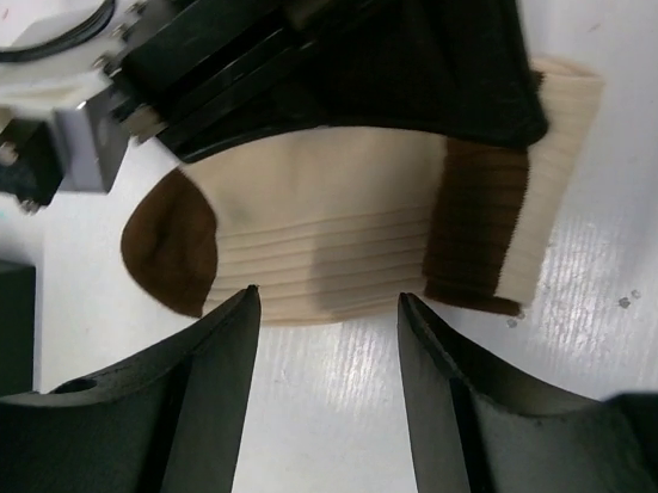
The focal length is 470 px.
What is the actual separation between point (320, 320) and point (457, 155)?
0.089 metres

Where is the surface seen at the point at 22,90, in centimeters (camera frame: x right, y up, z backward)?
(-8.6, 4.4, -13.2)

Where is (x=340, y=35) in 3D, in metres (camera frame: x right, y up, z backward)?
(0.003, 0.051, -0.113)

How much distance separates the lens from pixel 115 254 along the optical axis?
0.239 m

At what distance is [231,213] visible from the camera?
204 mm

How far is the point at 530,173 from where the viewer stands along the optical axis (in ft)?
0.523

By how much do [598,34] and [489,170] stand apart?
0.068m

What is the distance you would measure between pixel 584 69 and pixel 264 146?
13.0 cm

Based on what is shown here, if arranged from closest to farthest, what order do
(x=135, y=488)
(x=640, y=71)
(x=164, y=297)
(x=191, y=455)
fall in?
(x=135, y=488) < (x=191, y=455) < (x=640, y=71) < (x=164, y=297)

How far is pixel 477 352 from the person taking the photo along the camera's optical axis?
93 millimetres

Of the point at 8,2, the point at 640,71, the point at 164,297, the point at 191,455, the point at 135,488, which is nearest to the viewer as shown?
the point at 135,488

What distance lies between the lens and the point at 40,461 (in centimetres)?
5.1

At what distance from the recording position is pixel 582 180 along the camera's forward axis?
0.176m

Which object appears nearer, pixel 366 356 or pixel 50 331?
pixel 366 356

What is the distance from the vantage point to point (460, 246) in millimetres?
172

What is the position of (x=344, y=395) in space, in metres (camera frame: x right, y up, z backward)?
(0.007, -0.068, -0.212)

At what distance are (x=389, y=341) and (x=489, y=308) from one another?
55 millimetres

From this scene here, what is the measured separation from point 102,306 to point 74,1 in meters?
0.152

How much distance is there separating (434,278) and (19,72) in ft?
0.495

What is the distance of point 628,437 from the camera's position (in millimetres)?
34

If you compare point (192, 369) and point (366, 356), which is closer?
point (192, 369)

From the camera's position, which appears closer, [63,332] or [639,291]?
[639,291]

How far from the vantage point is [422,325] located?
0.363 feet
